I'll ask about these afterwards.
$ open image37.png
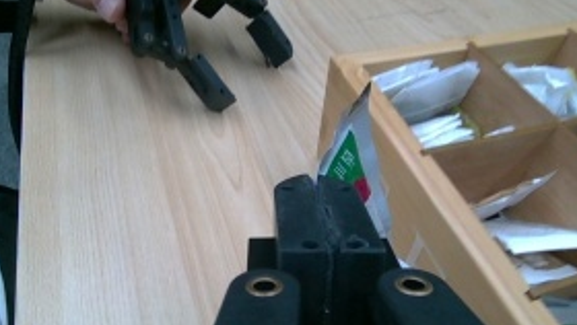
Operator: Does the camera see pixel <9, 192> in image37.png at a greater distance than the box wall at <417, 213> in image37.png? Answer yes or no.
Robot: Yes.
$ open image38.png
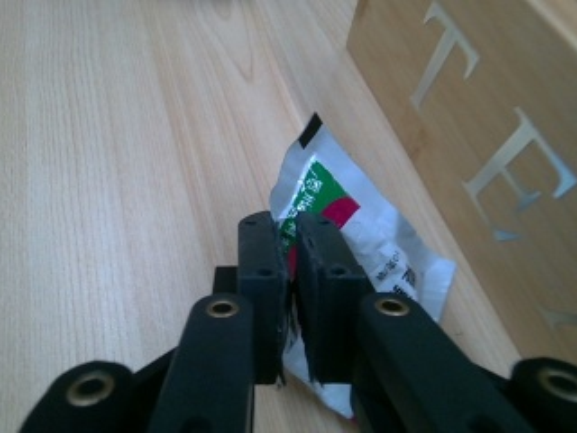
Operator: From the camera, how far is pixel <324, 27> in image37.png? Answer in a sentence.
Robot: That's 410 mm.
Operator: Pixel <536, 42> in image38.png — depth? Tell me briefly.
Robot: 109 mm or so.
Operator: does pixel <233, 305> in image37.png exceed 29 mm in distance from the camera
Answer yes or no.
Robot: Yes.
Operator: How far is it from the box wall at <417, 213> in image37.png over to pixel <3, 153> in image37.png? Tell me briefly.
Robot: Roughly 1284 mm.
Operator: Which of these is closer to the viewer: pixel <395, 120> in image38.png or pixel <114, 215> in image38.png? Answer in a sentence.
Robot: I'd say pixel <114, 215> in image38.png.
